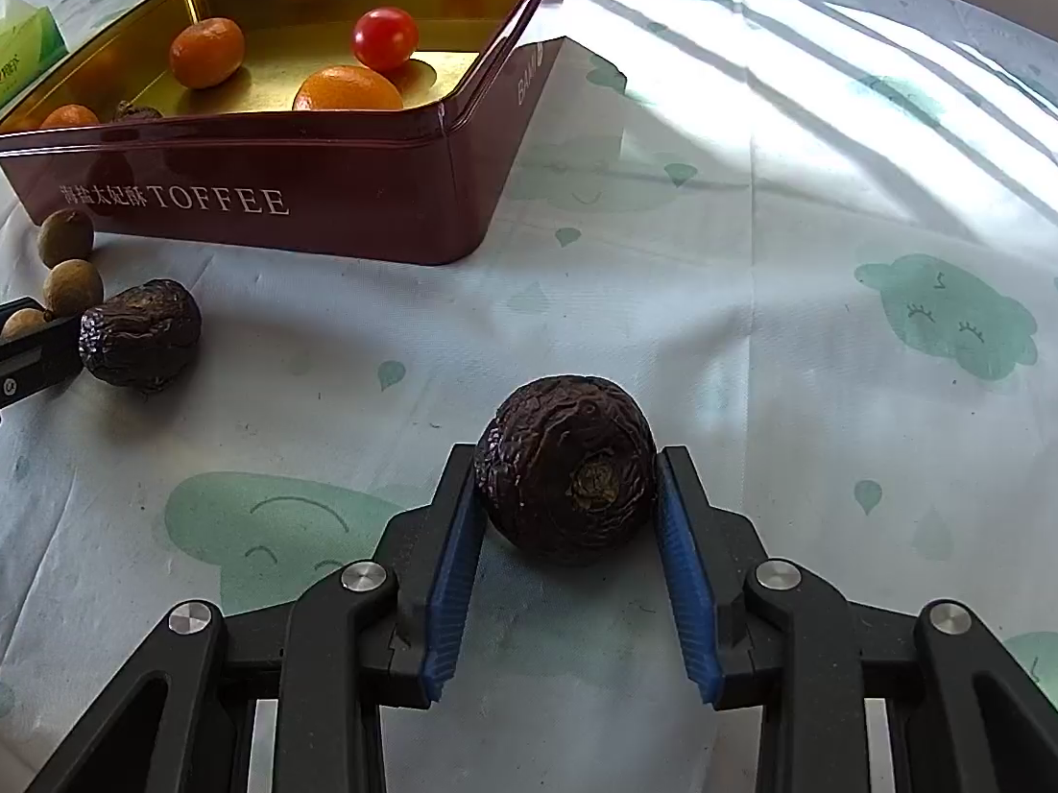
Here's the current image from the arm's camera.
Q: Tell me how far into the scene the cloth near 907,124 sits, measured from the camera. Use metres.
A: 0.23 metres.
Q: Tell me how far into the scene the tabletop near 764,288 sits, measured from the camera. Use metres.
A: 0.16 metres.
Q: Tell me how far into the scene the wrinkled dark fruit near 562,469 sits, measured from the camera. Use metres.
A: 0.10 metres.
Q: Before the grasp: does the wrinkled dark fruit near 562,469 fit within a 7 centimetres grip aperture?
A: Yes.
